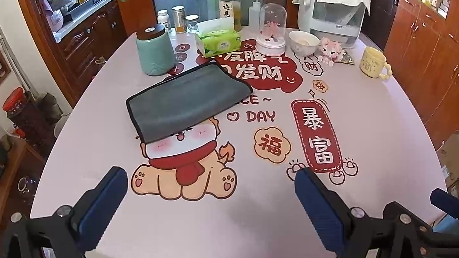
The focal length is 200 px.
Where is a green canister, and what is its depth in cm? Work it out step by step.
Pixel: (155, 51)
Edges: (137, 53), (172, 46)
Span in pixels = √((172 − 137)² + (53 − 46)²) = 36 px
Real span ≈ 10.5 cm
Depth = focal length × real span / span in pixels = 200 × 10.5 / 36 = 58.3 cm
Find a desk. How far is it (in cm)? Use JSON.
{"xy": [372, 126], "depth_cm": 40.6}
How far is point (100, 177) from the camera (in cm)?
37.6
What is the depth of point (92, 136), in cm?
45.4
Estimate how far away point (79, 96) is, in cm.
133.5
